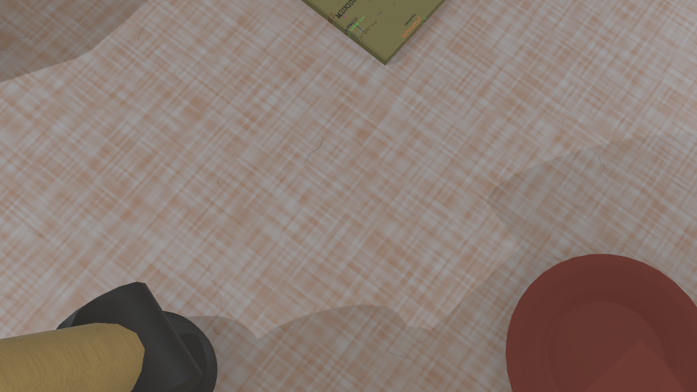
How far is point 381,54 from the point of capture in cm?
62.3

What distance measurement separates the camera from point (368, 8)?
2.084ft

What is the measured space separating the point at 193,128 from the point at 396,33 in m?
0.18

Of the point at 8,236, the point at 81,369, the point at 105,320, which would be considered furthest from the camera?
the point at 8,236

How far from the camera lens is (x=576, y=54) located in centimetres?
64.3

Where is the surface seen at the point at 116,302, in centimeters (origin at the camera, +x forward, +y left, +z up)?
(42.7, 12.9, -5.9)

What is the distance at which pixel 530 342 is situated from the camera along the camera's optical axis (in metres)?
0.56

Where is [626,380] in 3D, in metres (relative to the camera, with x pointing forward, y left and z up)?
(0.562, -0.204, -0.135)

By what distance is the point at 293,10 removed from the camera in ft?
2.10

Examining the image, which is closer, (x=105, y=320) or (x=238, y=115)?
(x=105, y=320)

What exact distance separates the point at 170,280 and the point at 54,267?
0.09 m

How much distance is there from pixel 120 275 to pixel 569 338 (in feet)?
1.10

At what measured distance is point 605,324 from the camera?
0.57 m

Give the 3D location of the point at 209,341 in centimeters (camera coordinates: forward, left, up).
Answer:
(55.3, 10.0, -10.5)

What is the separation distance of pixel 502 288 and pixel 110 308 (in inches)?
11.58

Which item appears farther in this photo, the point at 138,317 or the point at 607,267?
the point at 607,267

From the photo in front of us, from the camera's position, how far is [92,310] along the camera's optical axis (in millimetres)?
422

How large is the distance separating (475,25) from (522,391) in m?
0.30

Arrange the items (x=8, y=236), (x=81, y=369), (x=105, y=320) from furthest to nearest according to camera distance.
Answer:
(x=8, y=236) > (x=105, y=320) > (x=81, y=369)

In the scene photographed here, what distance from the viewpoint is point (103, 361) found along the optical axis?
0.38m

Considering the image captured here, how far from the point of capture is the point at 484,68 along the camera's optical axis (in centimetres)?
63.5

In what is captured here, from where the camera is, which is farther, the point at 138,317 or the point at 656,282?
the point at 656,282

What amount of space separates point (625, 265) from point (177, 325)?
0.33m
